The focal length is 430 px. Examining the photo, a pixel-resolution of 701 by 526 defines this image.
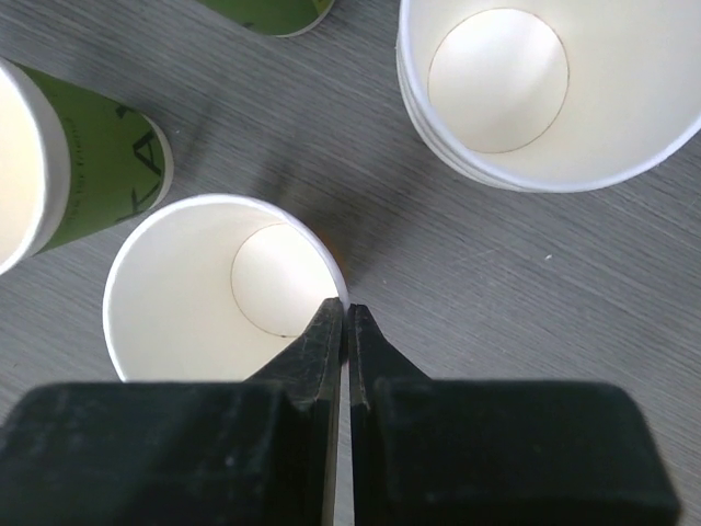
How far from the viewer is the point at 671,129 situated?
113 mm

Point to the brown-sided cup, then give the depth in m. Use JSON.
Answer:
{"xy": [187, 297], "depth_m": 0.184}

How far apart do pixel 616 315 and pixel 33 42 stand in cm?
36.4

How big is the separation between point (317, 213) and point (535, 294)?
13.2cm

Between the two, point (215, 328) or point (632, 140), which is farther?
point (215, 328)

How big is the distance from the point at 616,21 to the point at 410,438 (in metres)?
0.18

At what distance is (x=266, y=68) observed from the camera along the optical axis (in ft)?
0.76

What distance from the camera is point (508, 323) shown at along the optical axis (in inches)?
9.73

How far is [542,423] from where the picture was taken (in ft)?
0.11

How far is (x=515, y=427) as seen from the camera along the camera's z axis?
3.2 cm

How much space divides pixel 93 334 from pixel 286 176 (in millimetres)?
168

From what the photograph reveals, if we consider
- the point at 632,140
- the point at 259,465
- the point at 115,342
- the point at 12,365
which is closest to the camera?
the point at 259,465

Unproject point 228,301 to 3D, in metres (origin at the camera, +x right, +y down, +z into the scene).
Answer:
(-0.061, 0.020, 0.213)

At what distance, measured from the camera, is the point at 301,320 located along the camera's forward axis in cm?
21.8

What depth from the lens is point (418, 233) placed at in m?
0.24

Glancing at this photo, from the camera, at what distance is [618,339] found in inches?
9.53

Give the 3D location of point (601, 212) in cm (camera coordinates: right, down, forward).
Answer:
(13.4, -2.7, 22.8)

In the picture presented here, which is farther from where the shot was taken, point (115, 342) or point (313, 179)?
point (313, 179)
